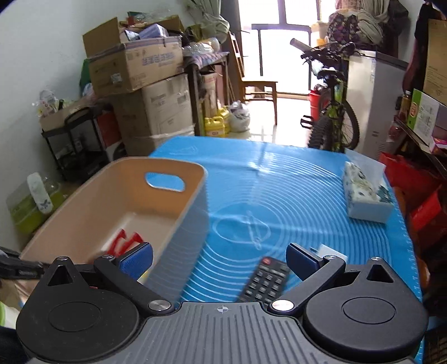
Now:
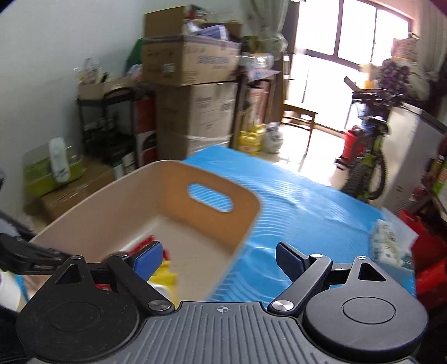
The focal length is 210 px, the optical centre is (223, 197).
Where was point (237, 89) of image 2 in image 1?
[189, 79]
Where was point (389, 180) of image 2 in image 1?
[362, 127]
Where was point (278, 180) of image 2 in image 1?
[239, 151]
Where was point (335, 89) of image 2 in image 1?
[289, 54]
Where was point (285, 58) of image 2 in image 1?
[232, 37]
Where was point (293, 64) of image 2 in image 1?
[243, 41]
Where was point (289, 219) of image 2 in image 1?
[254, 184]
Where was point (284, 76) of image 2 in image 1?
[236, 55]
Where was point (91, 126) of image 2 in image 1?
[61, 153]
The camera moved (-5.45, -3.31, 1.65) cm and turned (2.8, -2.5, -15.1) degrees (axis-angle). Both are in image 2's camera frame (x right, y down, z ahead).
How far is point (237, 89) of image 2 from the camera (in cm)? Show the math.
Match in image 1: (189, 79)
Lens distortion: too large to triangulate
Depth ≈ 116.5 cm
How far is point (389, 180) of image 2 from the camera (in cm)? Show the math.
Match in image 1: (362, 127)
Lens distortion: too large to triangulate
Depth ≈ 116.7 cm
